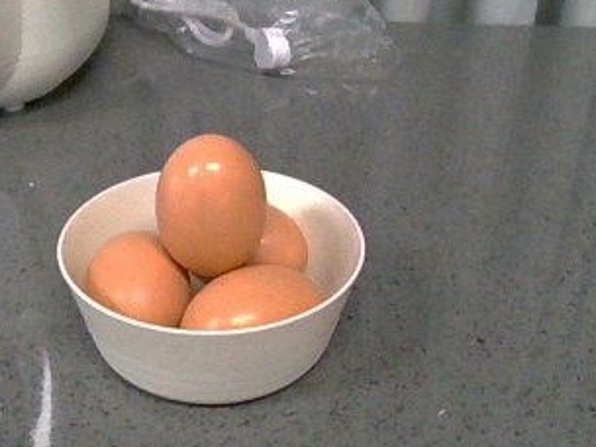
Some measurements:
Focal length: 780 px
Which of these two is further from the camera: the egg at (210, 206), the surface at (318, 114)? The more distant is the surface at (318, 114).
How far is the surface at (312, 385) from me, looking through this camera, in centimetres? Estimated at 30.2 centimetres.
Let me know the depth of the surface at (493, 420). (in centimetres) Somewhere near 29.1 centimetres.
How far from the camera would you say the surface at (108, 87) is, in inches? Around 22.2 inches.
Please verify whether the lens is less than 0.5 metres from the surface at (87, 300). Yep
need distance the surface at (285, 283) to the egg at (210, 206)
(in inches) The distance is about 1.5 inches.
